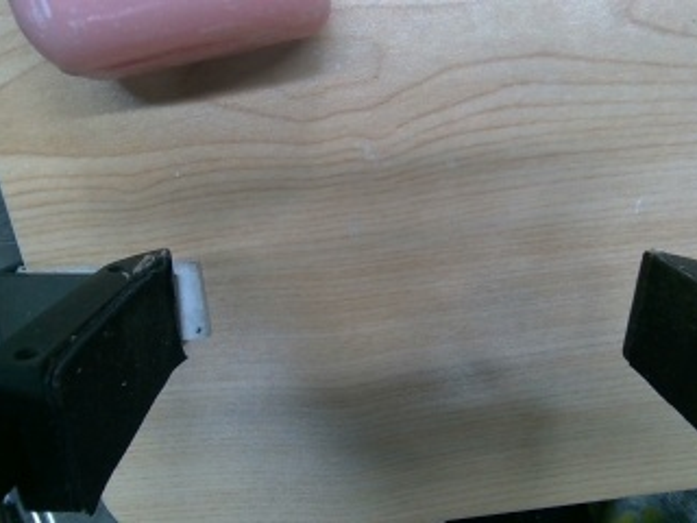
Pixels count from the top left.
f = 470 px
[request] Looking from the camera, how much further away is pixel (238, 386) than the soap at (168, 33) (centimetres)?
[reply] It's 5 cm farther away.
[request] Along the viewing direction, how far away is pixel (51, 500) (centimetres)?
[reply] Looks like 6 cm.
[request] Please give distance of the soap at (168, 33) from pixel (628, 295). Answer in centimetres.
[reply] It comes to 12 cm.
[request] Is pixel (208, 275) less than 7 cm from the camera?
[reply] nope
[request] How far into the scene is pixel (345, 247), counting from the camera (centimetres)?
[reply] Depth: 12 cm.
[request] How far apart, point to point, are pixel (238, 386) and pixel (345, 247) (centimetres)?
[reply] Estimated: 5 cm.
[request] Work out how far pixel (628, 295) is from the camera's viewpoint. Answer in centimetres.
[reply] Maybe 12 cm.
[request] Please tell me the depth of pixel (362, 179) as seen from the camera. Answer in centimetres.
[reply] Close to 11 cm.
